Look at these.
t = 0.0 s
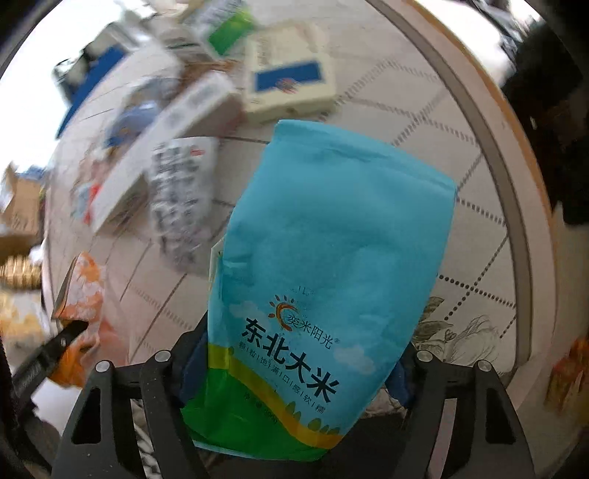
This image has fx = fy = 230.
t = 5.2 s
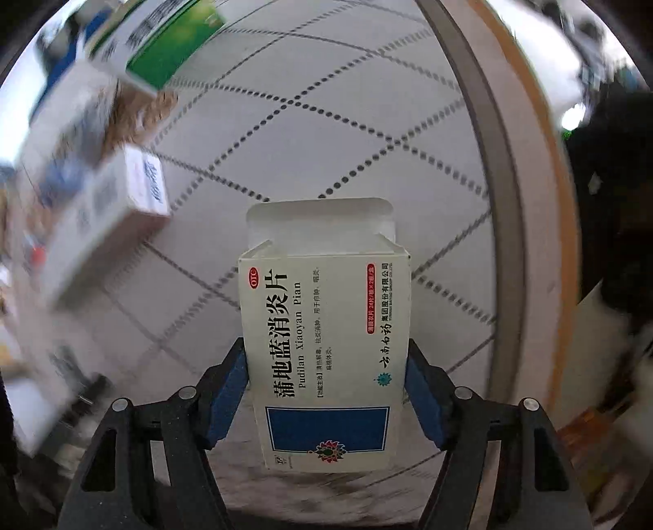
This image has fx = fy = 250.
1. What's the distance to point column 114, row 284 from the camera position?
15.0 cm.
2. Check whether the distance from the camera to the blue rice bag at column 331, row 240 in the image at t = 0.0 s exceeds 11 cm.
No.
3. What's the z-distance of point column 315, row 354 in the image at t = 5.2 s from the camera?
10.2 cm.
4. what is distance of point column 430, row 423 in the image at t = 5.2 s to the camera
6.9 cm.
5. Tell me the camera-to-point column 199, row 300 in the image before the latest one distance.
18.5 cm.
